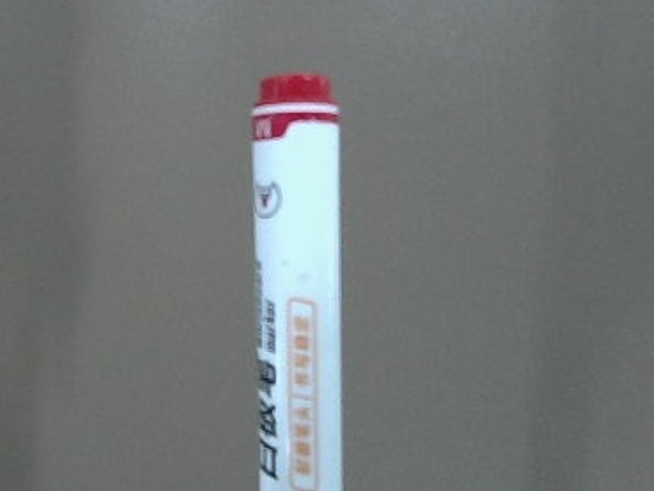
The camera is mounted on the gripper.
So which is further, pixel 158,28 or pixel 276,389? Pixel 158,28
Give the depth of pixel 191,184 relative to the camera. 262 millimetres
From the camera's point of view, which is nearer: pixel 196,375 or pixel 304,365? Pixel 304,365
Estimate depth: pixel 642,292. 296 millimetres
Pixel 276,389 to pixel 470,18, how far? 193 millimetres
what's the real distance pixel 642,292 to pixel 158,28 191 millimetres
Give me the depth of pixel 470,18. 282 millimetres
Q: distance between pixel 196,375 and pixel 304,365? 145 millimetres
